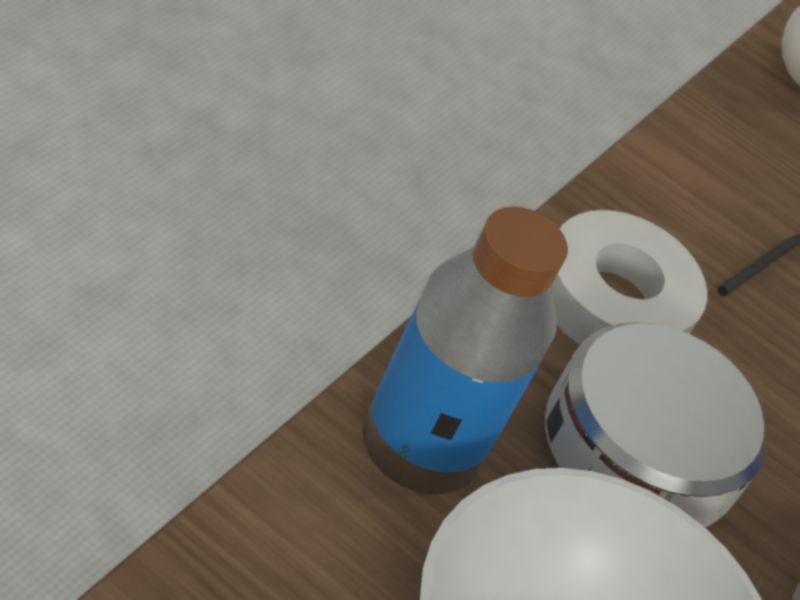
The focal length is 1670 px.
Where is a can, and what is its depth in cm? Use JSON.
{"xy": [659, 417], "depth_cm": 64.8}
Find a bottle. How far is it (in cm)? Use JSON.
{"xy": [467, 354], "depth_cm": 57.7}
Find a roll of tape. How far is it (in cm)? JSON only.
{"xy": [631, 260], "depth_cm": 73.9}
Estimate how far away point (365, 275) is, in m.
1.892
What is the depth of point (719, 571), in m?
0.598
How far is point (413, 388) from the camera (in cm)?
60.2
